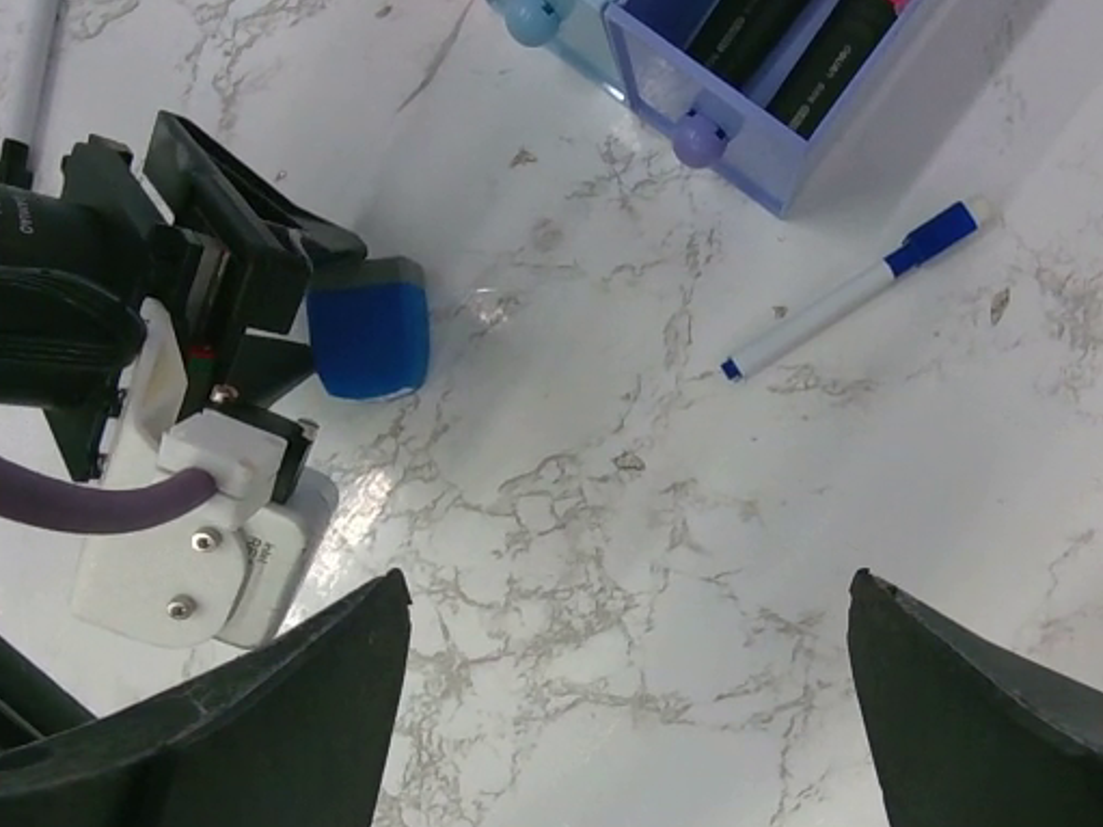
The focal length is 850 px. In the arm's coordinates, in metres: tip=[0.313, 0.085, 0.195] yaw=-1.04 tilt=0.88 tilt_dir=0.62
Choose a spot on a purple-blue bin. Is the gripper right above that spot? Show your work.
Purple-blue bin: pixel (739, 154)
Going straight down, the gripper lands at: (682, 540)
Error right in the image ≈ 0.023 m
Error up in the image ≈ 0.135 m
Image right, in the arm's axes = (cos(yaw), sin(yaw)) = (cos(-1.04), sin(-1.04)) = (0.506, -0.862)
Image up, in the arm's axes = (-sin(yaw), cos(yaw)) = (0.862, 0.506)
Move = error right * image right + error up * image up = 0.023 * (0.506, -0.862) + 0.135 * (0.862, 0.506) = (0.128, 0.048) m
Target = tip + move = (0.313, 0.085) + (0.128, 0.048) = (0.441, 0.133) m
Length of the move = sqrt(0.128^2 + 0.048^2) = 0.137 m
Lined up (within 0.02 m)? 0.137 >= 0.02, so no
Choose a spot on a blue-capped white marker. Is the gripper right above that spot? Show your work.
Blue-capped white marker: pixel (847, 290)
Going straight down, the gripper lands at: (682, 540)
Error right in the image ≈ 0.063 m
Error up in the image ≈ 0.093 m
Image right, in the arm's axes = (cos(yaw), sin(yaw)) = (cos(-1.04), sin(-1.04)) = (0.506, -0.862)
Image up, in the arm's axes = (-sin(yaw), cos(yaw)) = (0.862, 0.506)
Move = error right * image right + error up * image up = 0.063 * (0.506, -0.862) + 0.093 * (0.862, 0.506) = (0.112, -0.007) m
Target = tip + move = (0.313, 0.085) + (0.112, -0.007) = (0.425, 0.078) m
Length of the move = sqrt(0.112^2 + (-0.007)^2) = 0.112 m
Lined up (within 0.02 m)? 0.112 >= 0.02, so no
